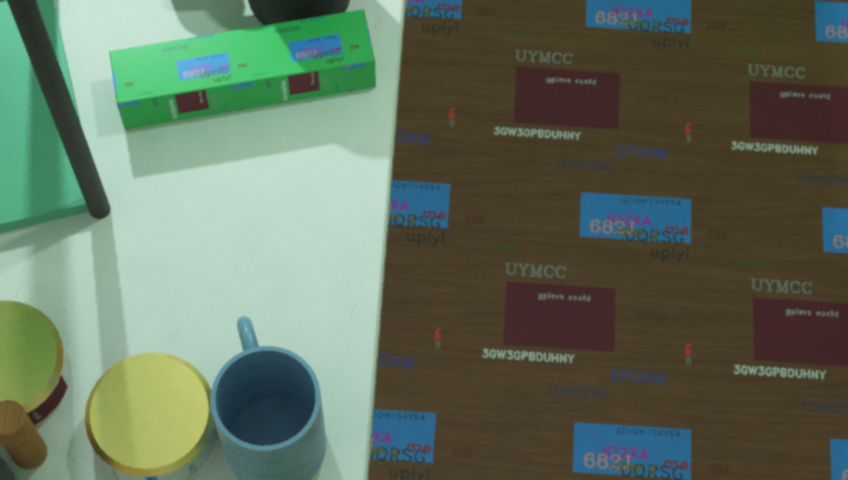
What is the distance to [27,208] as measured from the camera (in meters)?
1.199

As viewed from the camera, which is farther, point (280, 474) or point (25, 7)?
point (280, 474)

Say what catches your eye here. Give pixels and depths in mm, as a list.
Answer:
- cylinder (21, 436): 1079 mm
- mug (268, 412): 1151 mm

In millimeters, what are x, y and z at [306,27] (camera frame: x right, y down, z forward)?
(-84, -152, 1231)

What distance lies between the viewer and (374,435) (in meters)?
1.943

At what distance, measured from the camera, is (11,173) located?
1210 millimetres

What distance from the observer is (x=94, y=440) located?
1.110 meters

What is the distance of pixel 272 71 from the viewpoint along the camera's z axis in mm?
1216

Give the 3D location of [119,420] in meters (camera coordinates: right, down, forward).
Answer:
(-0.198, 0.117, 1.115)

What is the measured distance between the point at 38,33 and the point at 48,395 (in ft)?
0.864

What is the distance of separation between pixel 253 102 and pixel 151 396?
0.240 meters

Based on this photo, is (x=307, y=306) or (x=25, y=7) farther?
(x=307, y=306)

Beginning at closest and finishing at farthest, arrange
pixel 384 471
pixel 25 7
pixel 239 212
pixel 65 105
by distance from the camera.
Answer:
pixel 25 7, pixel 65 105, pixel 239 212, pixel 384 471

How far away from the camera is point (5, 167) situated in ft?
3.975

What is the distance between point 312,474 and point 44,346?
196 millimetres

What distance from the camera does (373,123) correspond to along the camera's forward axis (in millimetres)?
1245

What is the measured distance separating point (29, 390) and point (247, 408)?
5.64 inches

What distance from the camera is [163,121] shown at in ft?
4.068
